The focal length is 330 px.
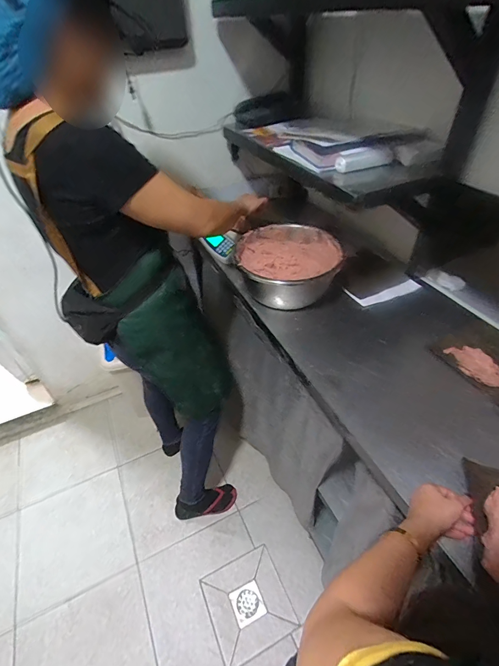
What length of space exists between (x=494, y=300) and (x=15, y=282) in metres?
1.579

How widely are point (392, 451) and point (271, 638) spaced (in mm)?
877

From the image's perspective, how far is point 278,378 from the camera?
3.100 feet

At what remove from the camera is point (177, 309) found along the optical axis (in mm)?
861

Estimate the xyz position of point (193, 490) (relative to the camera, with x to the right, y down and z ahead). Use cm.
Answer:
(-20.4, 57.4, 121.9)

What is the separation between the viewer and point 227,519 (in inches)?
49.76

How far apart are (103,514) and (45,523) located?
224 mm

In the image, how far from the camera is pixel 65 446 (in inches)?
60.99

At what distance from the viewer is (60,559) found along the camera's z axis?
122.2 cm

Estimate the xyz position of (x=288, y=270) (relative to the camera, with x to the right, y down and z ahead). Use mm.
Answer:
(96, -155, 829)

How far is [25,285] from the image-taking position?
128.7 cm

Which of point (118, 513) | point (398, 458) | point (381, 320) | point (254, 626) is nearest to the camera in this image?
point (398, 458)

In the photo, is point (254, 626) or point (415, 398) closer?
point (415, 398)

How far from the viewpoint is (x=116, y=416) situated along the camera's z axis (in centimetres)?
162.6

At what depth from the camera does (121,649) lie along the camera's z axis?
1020mm

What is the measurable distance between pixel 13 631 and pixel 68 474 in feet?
1.706

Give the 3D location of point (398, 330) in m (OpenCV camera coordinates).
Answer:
(0.358, -0.006, 0.799)

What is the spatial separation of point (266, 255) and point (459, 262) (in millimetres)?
515

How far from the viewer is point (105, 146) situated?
24.68 inches

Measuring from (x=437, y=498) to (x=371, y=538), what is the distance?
0.286m

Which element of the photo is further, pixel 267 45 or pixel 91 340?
pixel 267 45

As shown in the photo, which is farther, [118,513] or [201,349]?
[118,513]

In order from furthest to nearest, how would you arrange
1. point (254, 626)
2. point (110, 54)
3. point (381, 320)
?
point (254, 626)
point (381, 320)
point (110, 54)
